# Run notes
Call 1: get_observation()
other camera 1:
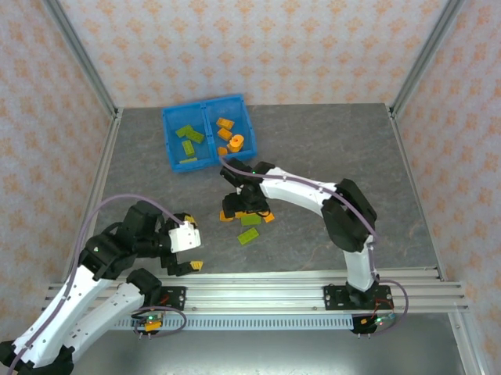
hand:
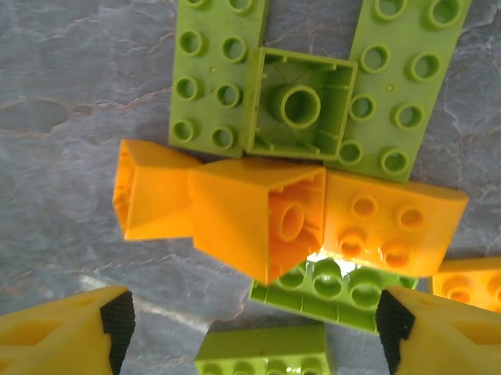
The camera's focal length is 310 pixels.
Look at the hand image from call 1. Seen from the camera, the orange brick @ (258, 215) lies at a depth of 3.5 inches.
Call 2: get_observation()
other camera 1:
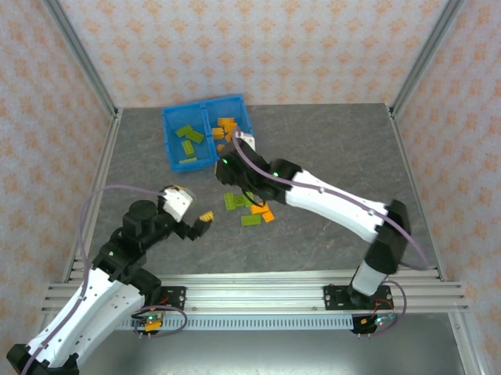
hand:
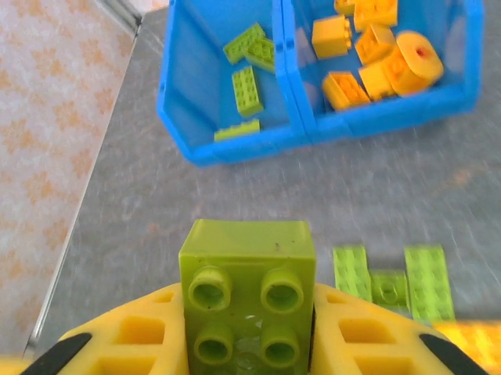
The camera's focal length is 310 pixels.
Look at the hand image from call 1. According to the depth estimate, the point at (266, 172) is 3.9 inches from the camera.
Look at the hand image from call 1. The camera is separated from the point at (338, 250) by 4.4 inches.
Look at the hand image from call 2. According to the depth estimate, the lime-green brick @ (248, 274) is 2.7 inches from the camera.
